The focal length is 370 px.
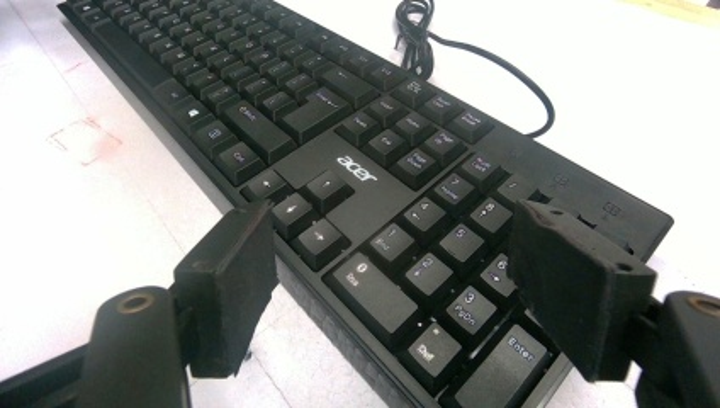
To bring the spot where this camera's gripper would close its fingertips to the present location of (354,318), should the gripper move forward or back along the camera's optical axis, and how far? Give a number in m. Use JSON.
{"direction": "forward", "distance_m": 0.020}

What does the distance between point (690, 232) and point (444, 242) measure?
0.12 m

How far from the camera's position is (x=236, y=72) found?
0.22 metres

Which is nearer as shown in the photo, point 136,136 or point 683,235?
point 683,235

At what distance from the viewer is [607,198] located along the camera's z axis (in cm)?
15.9

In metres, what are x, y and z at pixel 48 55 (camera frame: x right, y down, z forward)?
(-0.240, -0.114, 0.283)

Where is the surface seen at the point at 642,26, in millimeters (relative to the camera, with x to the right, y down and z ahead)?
(230, -143, 297)

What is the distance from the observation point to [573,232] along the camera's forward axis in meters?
0.08

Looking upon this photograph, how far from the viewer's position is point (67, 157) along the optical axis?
211 mm

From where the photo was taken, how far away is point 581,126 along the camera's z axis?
220mm

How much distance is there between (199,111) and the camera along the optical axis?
201mm

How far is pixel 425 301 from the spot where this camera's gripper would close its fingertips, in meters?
0.04

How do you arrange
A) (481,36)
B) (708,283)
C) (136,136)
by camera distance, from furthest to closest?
1. (481,36)
2. (136,136)
3. (708,283)

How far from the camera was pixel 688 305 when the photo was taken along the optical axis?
2.42 inches

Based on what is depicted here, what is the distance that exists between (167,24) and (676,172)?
0.34 meters

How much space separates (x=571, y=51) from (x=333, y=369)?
0.28 metres

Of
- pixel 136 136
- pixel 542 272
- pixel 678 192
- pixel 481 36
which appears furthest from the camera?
pixel 481 36

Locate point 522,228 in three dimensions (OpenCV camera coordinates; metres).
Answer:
(0.041, 0.006, 0.092)

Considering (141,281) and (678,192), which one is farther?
(678,192)

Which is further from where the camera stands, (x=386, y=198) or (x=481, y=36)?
(x=481, y=36)

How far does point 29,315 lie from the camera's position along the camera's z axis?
15.2 centimetres

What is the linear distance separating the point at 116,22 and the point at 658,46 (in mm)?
416

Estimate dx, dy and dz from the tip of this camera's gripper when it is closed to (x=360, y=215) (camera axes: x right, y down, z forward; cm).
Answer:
(-0.8, -0.2, 4.6)

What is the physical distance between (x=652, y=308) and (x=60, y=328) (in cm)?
19.5

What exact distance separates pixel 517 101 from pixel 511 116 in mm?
16

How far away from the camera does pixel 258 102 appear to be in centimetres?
20.6

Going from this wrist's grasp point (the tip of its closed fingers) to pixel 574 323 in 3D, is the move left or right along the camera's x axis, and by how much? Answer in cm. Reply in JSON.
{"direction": "right", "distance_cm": 3.5}
